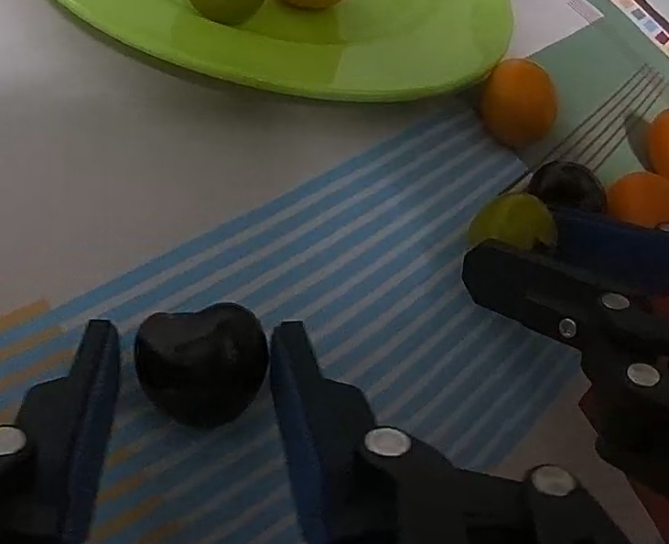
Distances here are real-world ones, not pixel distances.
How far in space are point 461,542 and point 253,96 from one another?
150 mm

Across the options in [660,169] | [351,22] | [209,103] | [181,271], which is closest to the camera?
[181,271]

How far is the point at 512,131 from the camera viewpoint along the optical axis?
0.634 ft

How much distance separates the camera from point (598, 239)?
0.162 m

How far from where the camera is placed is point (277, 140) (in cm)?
17.1

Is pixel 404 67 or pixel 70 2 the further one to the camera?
pixel 404 67

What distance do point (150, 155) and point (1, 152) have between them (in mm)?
44

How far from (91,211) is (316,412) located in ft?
0.282

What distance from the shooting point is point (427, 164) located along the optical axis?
7.38 inches

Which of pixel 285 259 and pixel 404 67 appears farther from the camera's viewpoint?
pixel 404 67

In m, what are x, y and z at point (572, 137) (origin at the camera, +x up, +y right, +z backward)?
(0.053, 0.107, -0.227)

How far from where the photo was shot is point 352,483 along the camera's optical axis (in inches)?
3.19

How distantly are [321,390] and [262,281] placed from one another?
2.11 inches

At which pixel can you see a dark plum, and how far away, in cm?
(201, 364), 10.7 cm

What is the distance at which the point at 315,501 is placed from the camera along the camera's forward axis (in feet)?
0.262

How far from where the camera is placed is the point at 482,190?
191 mm

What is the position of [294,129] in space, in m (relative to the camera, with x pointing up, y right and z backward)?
(0.045, -0.012, -0.175)

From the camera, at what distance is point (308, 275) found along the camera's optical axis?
153 millimetres
